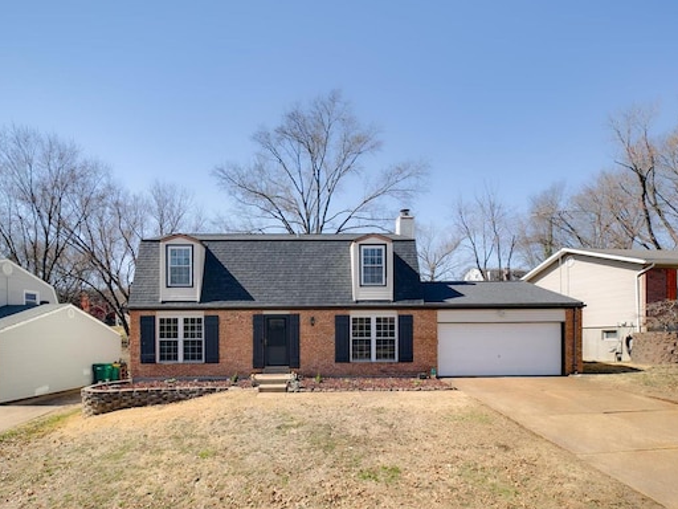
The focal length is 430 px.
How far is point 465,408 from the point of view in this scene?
11.4 metres

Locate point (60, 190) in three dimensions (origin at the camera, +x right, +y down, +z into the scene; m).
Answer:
(-19.14, -4.38, 28.31)

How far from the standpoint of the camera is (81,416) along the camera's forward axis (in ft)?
41.3

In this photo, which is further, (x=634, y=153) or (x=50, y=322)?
(x=634, y=153)

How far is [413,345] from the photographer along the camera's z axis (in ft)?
52.3

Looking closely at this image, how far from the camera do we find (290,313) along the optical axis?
1559 centimetres

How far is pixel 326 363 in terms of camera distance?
1549 centimetres

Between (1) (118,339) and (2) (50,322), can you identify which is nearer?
(2) (50,322)

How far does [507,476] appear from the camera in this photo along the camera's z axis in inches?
285

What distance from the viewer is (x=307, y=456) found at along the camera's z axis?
8.05m

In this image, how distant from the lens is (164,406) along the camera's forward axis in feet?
41.1

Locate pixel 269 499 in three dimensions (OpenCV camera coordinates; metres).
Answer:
(-1.10, 3.84, 6.55)

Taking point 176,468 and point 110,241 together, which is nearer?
point 176,468

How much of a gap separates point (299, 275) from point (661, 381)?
12.8 meters

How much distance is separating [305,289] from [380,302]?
288cm

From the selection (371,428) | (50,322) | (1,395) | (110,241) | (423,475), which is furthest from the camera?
(110,241)

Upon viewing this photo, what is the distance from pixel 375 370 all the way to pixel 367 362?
1.32 ft

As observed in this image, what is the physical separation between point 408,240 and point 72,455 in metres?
13.5

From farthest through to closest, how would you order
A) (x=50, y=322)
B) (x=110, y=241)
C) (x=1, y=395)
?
(x=110, y=241)
(x=50, y=322)
(x=1, y=395)

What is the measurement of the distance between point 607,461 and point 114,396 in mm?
12653

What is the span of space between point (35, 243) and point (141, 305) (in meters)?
19.6

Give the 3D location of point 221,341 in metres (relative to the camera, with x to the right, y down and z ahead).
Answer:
(-4.28, 3.17, 15.22)

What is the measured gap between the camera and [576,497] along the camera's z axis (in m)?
6.53
